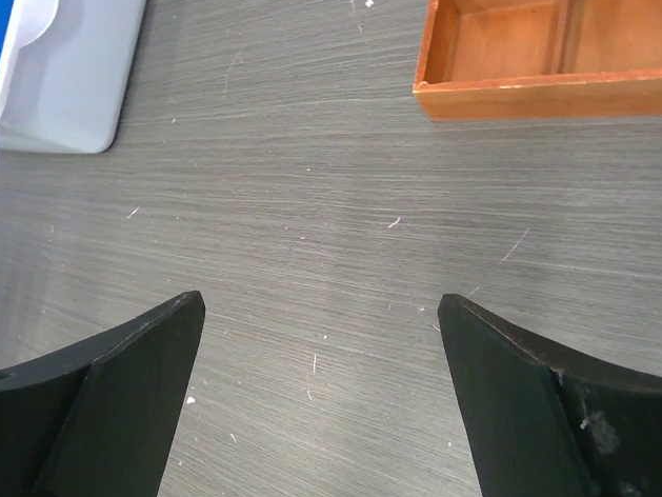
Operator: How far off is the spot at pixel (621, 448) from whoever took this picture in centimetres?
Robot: The depth is 6.0 cm.
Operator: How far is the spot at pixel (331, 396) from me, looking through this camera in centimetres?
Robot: Close to 33.9 cm.
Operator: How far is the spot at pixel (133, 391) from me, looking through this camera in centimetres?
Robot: I'd estimate 9.6 cm.
